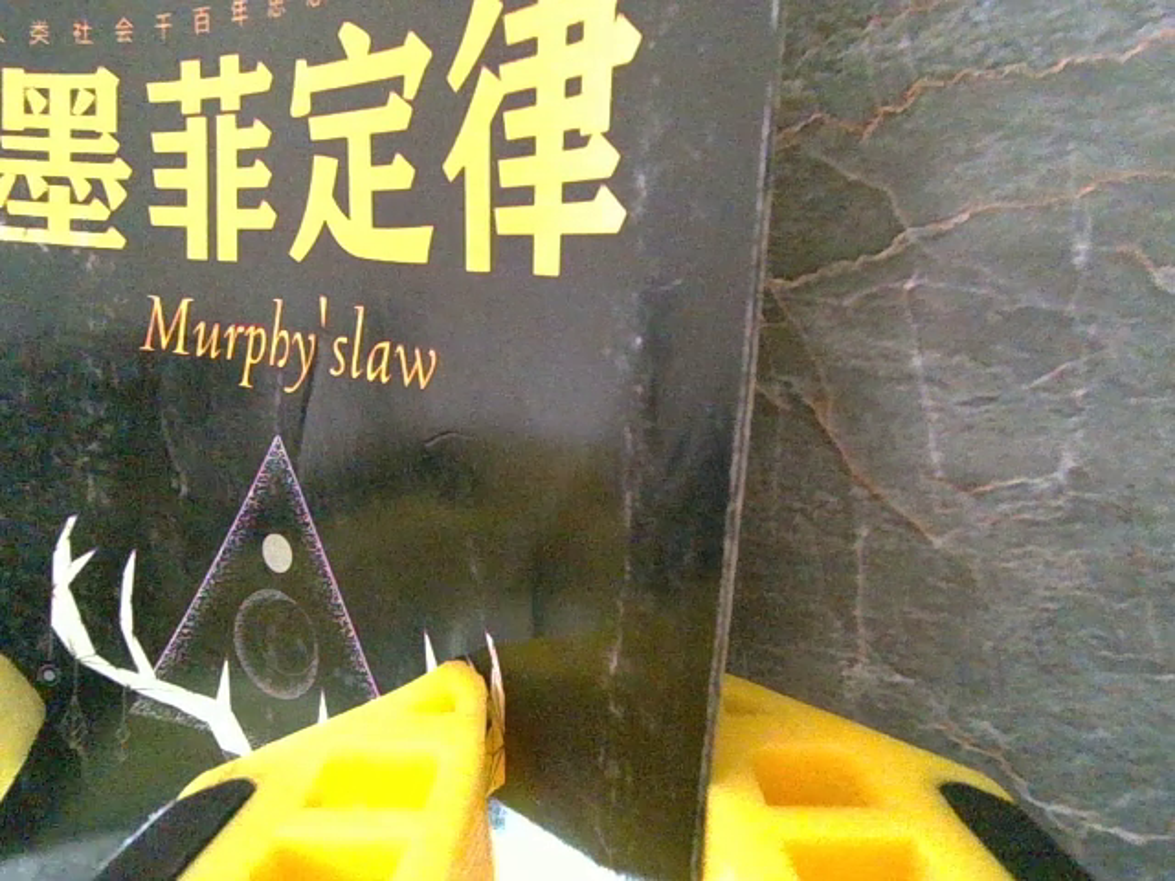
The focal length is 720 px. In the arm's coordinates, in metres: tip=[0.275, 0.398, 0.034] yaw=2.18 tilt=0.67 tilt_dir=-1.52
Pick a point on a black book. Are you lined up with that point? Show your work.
Black book: pixel (369, 368)
Where the gripper would land, going straight down: (597, 704)
Offset right in the picture ≈ -0.027 m
Offset up in the picture ≈ 0.044 m
Picture right, in the arm's axes = (cos(yaw), sin(yaw)) = (cos(2.18), sin(2.18)) = (-0.572, 0.820)
Picture up, in the arm's axes = (-sin(yaw), cos(yaw)) = (-0.820, -0.572)
Move = offset right × picture right + offset up × picture up = -0.027 × (-0.572, 0.820) + 0.044 × (-0.820, -0.572) = (-0.021, -0.047) m
Goal = tip + move = (0.275, 0.398) + (-0.021, -0.047) = (0.254, 0.351) m
Distance to move = √((-0.021)² + (-0.047)²) = 0.051 m
Lined up (within 0.02 m)? 0.051 ≥ 0.02, so no
